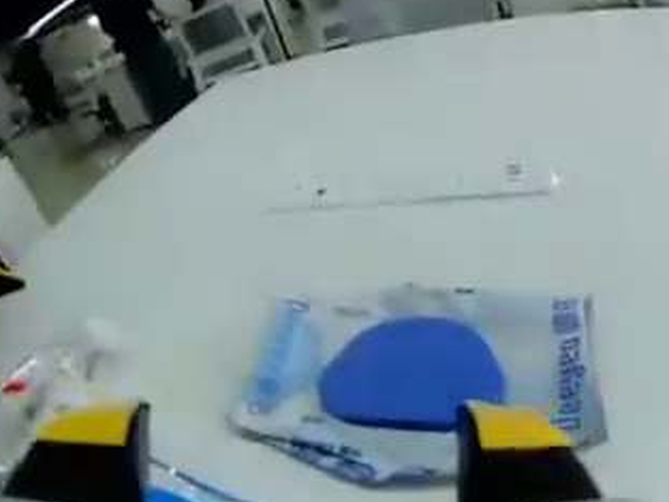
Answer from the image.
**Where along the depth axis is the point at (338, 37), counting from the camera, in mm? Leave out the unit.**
2374

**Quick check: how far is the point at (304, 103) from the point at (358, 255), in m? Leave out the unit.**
0.424

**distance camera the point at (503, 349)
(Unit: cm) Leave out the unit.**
24.5

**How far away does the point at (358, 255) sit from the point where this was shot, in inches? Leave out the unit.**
14.8

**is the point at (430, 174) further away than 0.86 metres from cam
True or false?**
False

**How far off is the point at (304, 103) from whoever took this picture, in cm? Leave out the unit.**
71.3

